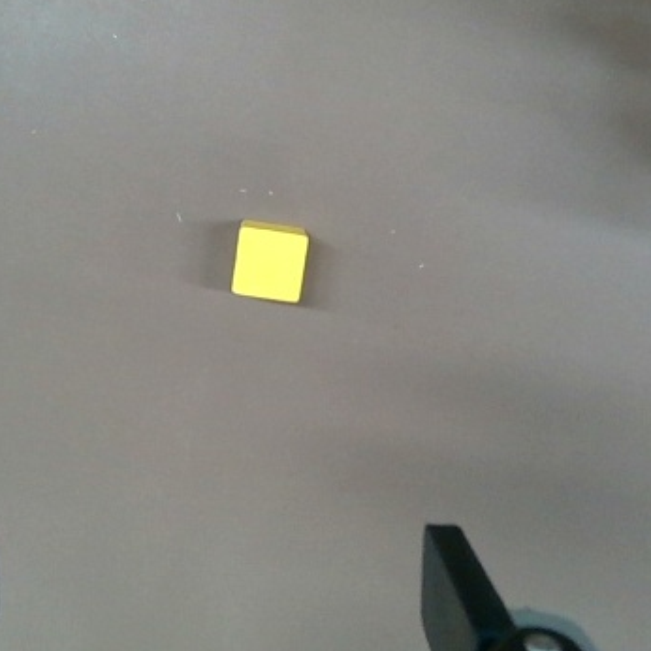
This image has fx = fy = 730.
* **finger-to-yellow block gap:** 36.5 centimetres
